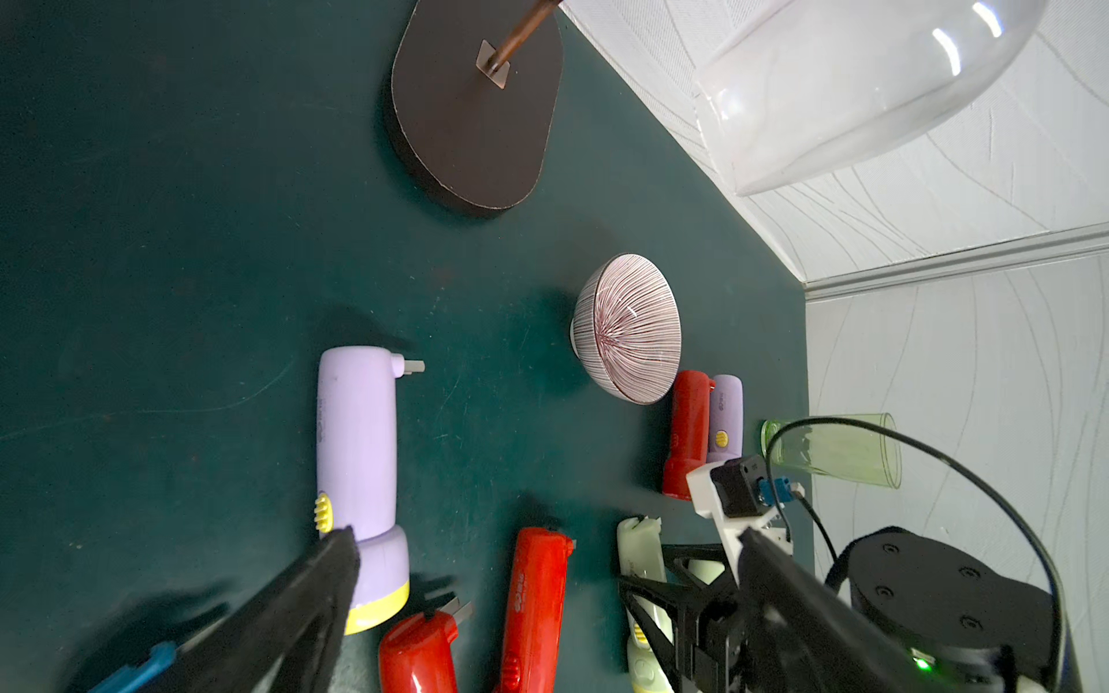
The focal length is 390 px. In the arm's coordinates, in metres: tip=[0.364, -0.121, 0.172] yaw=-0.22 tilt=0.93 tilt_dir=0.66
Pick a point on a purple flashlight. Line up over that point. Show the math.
Purple flashlight: at (357, 444)
Going straight down, the gripper lands at: (378, 487)
Offset right in the image ~ -0.011 m
Offset up in the image ~ 0.019 m
Image right, in the arm's axes = (cos(yaw), sin(yaw)) = (cos(-0.22), sin(-0.22)) = (0.976, -0.218)
Image up, in the arm's axes = (-sin(yaw), cos(yaw)) = (0.218, 0.976)
Move = offset right * image right + offset up * image up = -0.011 * (0.976, -0.218) + 0.019 * (0.218, 0.976) = (-0.007, 0.021) m
New position = tip + move = (0.364, -0.121) + (-0.007, 0.021) = (0.357, -0.100) m
Distance to move = sqrt((-0.007)**2 + 0.021**2) = 0.022 m
Lined up before moving (within 0.02 m)? 0.022 >= 0.02, so no
